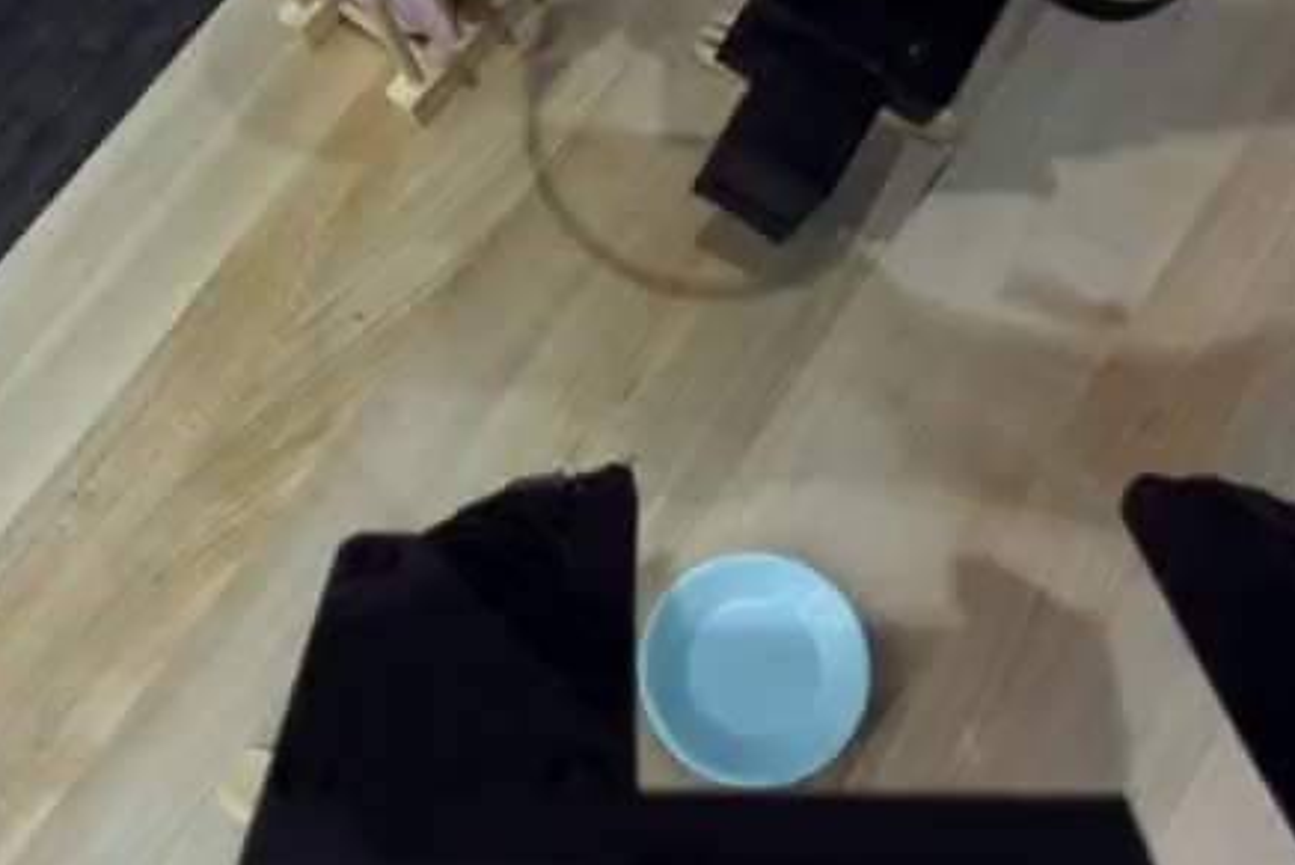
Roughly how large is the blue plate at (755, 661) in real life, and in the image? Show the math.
Actual span ~ 7.7 cm
Edge pixels: (672, 587), (835, 751)
Apparent span = sqrt((835 - 672)**2 + (751 - 587)**2) = 231 px
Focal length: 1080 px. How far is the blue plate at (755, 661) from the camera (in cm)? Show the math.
Depth = focal length * actual span / apparent span = 1080 * 7.7 / 231 = 36.0 cm
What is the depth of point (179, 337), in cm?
44.5
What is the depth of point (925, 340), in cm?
40.8
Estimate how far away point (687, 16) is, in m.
0.461
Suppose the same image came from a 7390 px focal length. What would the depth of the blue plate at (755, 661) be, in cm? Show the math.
Depth = focal length * actual span / apparent span = 7390 * 7.7 / 231 = 246.3 cm
